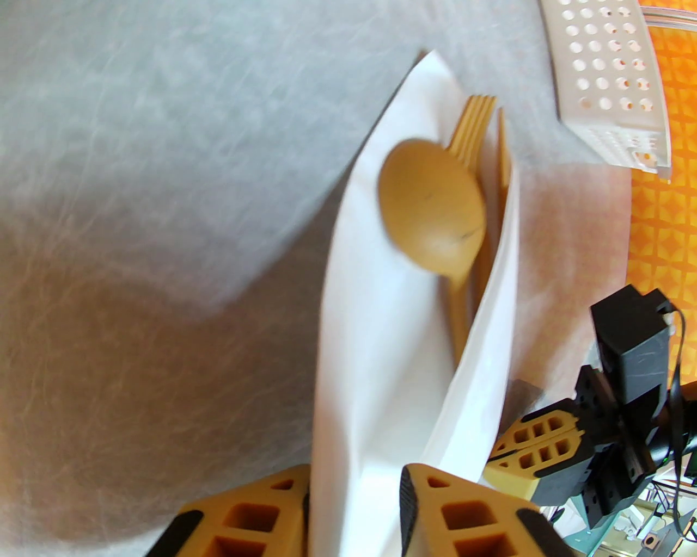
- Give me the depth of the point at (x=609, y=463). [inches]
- around 6.1 in
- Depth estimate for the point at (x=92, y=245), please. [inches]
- around 2.4 in
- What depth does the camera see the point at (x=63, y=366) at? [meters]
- around 0.060 m
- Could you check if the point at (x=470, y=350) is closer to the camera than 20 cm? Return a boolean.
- true
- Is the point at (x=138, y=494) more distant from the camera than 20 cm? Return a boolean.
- false
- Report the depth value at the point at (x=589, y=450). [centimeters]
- around 15.5 cm
